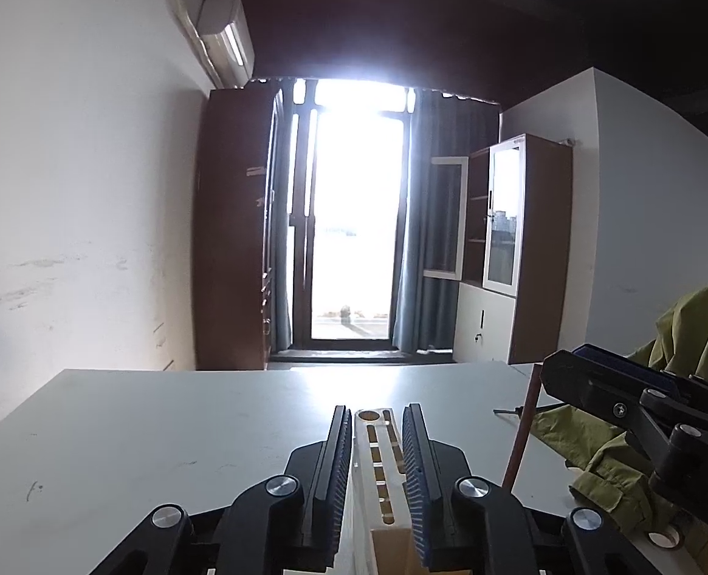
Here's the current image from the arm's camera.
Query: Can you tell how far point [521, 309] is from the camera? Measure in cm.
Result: Estimated at 220.4 centimeters.
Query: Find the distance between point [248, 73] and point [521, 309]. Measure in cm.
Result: approx 247.4 centimeters
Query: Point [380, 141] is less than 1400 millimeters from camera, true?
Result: No.
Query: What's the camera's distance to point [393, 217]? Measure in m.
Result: 3.331 meters.
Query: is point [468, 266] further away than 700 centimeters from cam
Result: No.
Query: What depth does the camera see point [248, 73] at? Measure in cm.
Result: Approximately 228.7 centimeters.
